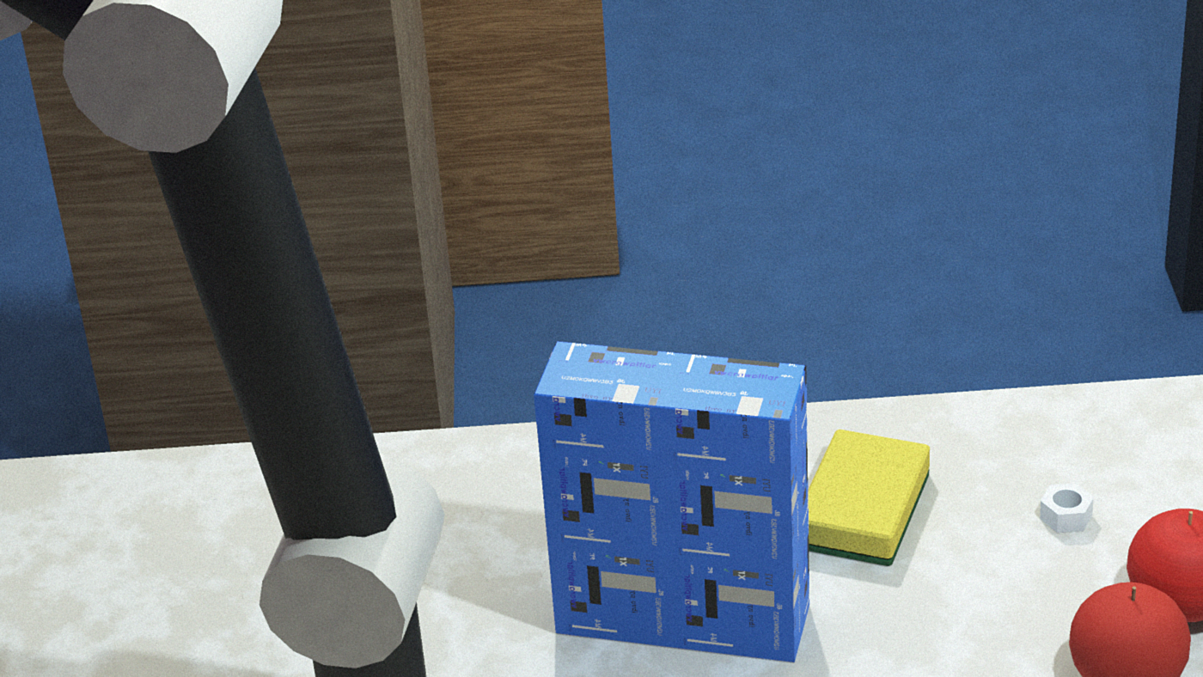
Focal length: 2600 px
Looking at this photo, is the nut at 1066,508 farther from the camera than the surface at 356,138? nope
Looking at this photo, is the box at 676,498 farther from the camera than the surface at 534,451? nope
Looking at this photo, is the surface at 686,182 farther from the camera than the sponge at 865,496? yep
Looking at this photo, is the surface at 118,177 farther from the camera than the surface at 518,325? nope
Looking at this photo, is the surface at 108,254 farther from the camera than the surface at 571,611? yep
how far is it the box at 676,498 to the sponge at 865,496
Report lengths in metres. I get 0.20m.
